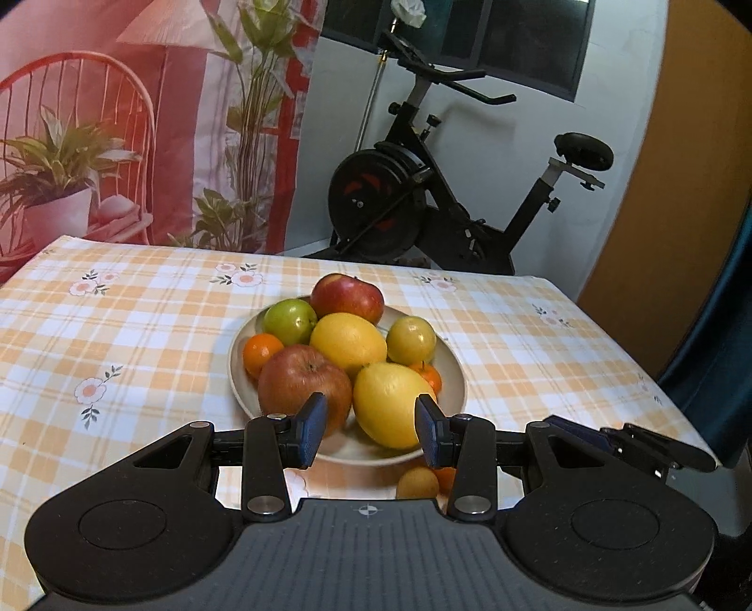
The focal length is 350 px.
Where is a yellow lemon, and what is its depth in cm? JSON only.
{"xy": [387, 389], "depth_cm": 22.4}
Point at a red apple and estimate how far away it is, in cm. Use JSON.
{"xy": [299, 370], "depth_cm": 21.7}
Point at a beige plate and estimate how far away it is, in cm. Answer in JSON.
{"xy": [348, 446], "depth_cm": 24.1}
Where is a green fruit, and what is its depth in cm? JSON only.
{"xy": [291, 319], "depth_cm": 28.6}
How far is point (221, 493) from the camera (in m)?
0.19
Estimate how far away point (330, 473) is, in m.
0.22
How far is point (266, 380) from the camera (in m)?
0.22
